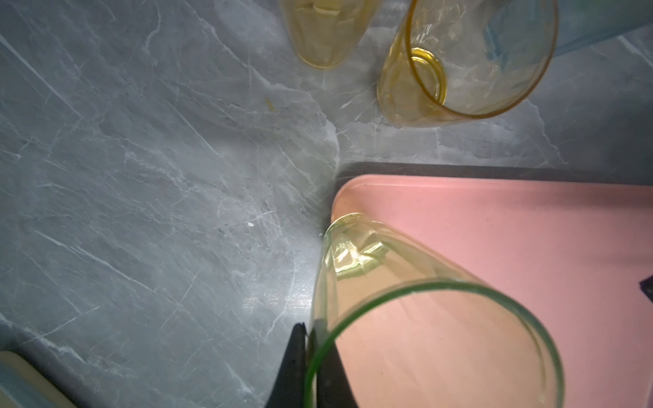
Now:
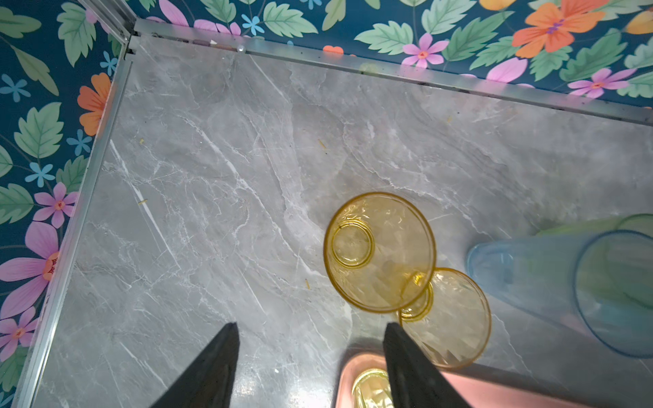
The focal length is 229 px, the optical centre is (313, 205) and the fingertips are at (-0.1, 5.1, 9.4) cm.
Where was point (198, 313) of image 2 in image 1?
[128, 174]
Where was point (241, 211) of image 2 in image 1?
[146, 9]
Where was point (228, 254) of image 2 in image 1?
[145, 82]
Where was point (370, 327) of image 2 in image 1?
[363, 147]
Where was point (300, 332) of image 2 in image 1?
[271, 172]
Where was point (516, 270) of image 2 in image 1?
out of view
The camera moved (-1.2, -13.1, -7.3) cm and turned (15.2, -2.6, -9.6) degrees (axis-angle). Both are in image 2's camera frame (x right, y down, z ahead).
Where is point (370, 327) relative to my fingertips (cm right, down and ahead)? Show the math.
In image 1: (363, 147)
Lens distortion: small, but non-square pixels can throw off triangulation
Estimated depth ≈ 29.6 cm
Right of the camera ≈ 7.4 cm
Down from the camera ≈ 14.7 cm
From the fingertips = (right, down, depth) - fingertips = (7.4, 14.7, 29.6) - (-0.1, 5.1, 9.4) = (7.5, 9.6, 20.2) cm
Would the fingertips close on that exact spot? no
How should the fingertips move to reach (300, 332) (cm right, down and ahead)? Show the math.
In image 1: (271, 172)
Lens distortion: small, but non-square pixels can throw off triangulation
Estimated depth ≈ 29.7 cm
Right of the camera ≈ -1.7 cm
Down from the camera ≈ 15.4 cm
From the fingertips = (right, down, depth) - fingertips = (-1.7, 15.4, 29.7) - (-0.1, 5.1, 9.4) = (-1.6, 10.3, 20.3) cm
Would the fingertips close on that exact spot? no
